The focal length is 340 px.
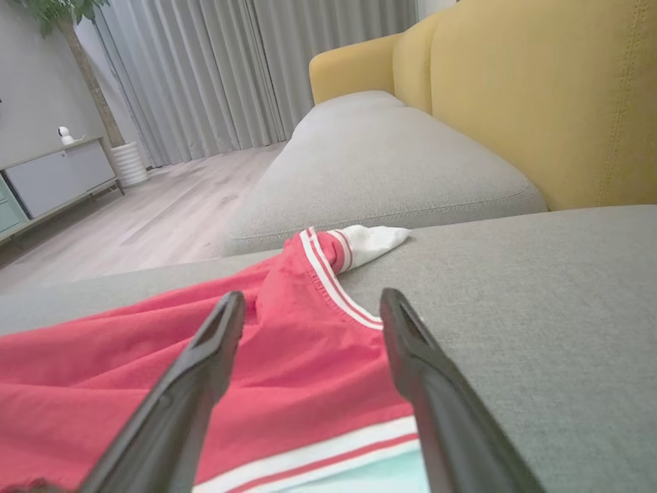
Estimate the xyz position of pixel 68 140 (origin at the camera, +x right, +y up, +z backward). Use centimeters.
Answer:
(-194.1, 79.4, -243.8)

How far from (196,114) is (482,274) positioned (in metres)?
3.728

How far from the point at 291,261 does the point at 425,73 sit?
4.792 ft

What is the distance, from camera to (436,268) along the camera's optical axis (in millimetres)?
298

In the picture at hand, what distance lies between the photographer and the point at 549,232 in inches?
13.17

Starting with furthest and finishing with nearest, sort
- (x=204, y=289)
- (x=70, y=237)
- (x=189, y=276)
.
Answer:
(x=70, y=237), (x=189, y=276), (x=204, y=289)

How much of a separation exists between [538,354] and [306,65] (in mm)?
3492

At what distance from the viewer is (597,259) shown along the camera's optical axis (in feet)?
0.907

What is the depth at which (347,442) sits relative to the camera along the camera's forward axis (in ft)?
0.527

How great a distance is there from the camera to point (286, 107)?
3.385m

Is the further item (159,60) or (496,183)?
(159,60)

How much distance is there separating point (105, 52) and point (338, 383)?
4.159 metres

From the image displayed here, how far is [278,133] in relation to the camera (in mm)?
3499

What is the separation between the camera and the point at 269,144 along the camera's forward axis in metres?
3.538

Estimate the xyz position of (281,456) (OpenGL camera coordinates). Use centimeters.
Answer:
(-2.3, -10.6, -16.0)

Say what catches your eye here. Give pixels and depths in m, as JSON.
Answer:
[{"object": "yellow backrest", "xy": [588, 103], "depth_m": 0.478}]

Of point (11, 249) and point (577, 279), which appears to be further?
point (11, 249)

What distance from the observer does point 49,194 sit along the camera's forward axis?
206.0cm
